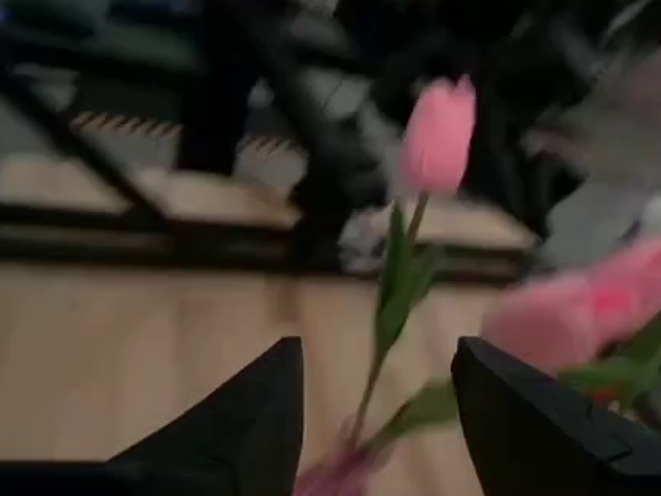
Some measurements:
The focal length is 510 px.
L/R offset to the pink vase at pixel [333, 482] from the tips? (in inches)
It comes to 0.5 in left.
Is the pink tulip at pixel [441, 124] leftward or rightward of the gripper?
I'd say right.
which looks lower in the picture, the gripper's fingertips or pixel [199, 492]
In the picture, pixel [199, 492] appears lower than the gripper's fingertips.
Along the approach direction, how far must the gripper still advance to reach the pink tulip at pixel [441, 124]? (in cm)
12.9 cm ahead.
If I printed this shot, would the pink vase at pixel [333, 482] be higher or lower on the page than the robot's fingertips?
In the shot, the pink vase at pixel [333, 482] appears lower than the robot's fingertips.
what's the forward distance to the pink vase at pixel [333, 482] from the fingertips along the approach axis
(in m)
0.183 m along the approach axis.
